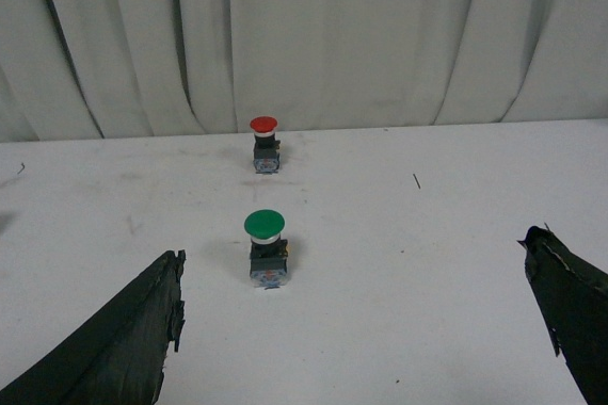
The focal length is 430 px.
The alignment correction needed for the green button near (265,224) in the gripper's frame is 0.045 metres to the left and 0.186 metres down.
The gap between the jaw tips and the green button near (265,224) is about 0.306 metres.
